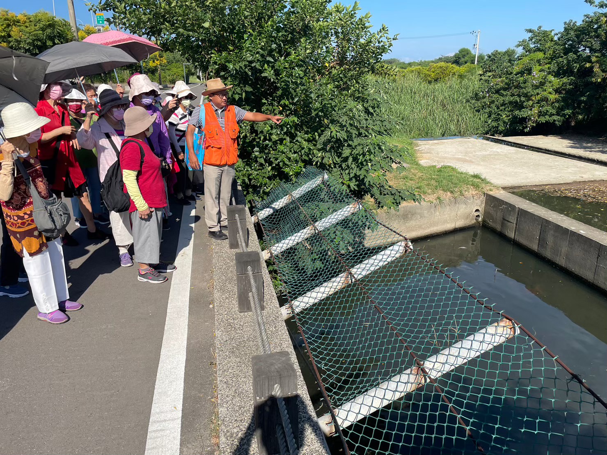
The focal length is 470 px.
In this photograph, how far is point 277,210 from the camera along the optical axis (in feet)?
19.7

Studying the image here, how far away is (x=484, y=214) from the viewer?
969cm

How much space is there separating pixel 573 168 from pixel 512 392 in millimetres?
8550

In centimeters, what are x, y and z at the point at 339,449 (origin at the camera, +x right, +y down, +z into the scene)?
(33, 203, 428)

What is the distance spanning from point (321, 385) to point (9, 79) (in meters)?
3.66

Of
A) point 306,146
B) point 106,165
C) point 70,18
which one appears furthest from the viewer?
point 70,18

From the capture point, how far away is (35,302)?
3727mm

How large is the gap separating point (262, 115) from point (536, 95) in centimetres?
1367

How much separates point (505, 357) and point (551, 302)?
97.7 inches

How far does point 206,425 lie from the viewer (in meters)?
2.69

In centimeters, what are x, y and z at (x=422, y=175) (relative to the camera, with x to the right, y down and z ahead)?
(265, -115, 1035)

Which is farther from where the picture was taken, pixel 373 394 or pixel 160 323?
pixel 160 323

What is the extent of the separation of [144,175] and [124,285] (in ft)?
3.63

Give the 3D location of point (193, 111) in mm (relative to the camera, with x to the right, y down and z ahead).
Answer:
(-1234, -1294, 5223)

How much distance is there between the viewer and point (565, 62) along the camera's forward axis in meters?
14.9

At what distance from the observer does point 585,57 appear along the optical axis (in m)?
14.3

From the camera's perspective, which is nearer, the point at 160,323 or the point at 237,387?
the point at 237,387

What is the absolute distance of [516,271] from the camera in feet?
26.3

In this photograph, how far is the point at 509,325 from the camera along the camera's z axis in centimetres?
294

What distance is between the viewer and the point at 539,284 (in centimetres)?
752

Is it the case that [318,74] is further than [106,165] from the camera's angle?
Yes

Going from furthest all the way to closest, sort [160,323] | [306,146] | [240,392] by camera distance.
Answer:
[306,146] > [160,323] > [240,392]

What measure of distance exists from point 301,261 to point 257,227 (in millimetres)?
1512
